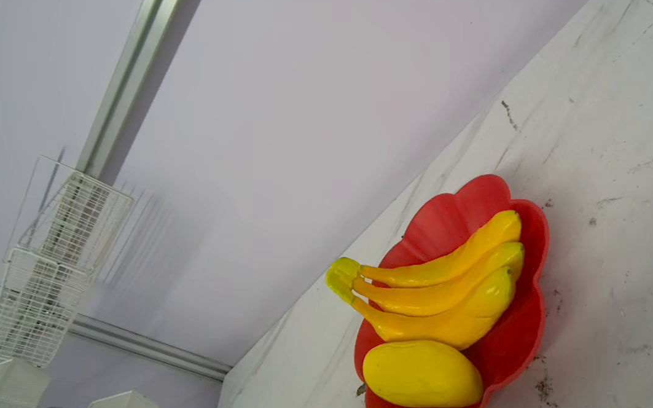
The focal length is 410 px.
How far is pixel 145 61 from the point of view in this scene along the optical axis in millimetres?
577

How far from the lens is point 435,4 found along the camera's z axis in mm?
523

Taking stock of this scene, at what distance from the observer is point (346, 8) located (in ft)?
1.764

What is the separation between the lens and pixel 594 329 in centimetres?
27.7

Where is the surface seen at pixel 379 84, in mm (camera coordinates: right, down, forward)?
(79, -154, 589)

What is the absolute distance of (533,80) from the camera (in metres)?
0.491

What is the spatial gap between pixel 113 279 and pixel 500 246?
77.4 cm

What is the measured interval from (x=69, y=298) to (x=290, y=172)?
0.434 metres

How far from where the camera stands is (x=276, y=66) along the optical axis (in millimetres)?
589

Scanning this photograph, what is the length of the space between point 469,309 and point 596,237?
4.83 inches

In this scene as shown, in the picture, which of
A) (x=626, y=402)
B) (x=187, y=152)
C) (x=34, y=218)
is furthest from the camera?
(x=34, y=218)

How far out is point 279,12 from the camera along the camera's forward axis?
549 mm

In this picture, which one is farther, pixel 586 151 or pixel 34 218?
pixel 34 218

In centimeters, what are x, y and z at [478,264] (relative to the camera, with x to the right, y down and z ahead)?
(13.7, 5.1, 34.9)

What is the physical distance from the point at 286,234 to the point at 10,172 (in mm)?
409

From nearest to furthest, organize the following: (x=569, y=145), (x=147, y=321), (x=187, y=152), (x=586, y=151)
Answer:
(x=586, y=151), (x=569, y=145), (x=187, y=152), (x=147, y=321)

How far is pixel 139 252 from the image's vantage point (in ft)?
2.689

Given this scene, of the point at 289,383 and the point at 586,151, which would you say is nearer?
the point at 586,151

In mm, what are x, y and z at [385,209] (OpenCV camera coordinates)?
(101, 10, 676)

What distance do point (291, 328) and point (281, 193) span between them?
0.246 meters

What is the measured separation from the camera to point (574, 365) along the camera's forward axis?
0.913 ft

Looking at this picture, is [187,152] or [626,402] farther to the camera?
[187,152]

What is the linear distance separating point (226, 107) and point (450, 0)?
331 mm
